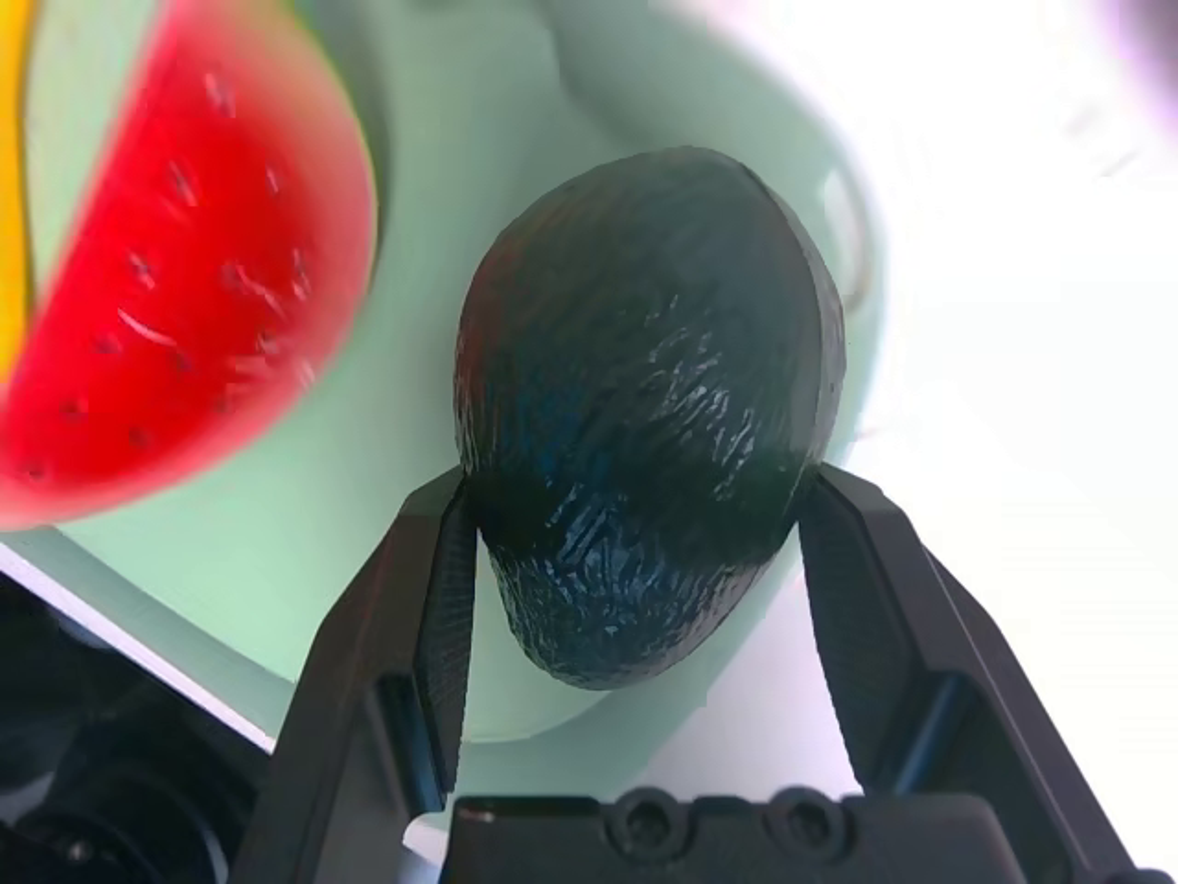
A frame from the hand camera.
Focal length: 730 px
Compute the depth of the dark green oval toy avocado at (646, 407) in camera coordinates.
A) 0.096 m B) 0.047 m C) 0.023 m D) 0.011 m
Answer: A)
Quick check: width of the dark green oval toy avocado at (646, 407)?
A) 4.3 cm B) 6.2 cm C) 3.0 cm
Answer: B)
